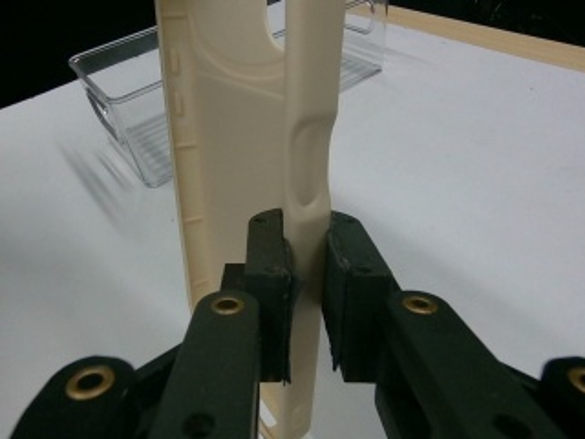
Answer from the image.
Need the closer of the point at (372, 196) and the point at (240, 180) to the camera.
The point at (240, 180).
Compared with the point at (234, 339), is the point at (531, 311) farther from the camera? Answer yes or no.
Yes
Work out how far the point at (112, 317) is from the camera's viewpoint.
Approximately 21.1 centimetres.
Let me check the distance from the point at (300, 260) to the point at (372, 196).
Looks like 18.3 centimetres.
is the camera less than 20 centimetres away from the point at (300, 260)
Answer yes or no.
Yes
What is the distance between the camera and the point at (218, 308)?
Roughly 7.0 centimetres.
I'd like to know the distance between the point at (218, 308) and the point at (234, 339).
It's about 1.0 centimetres.
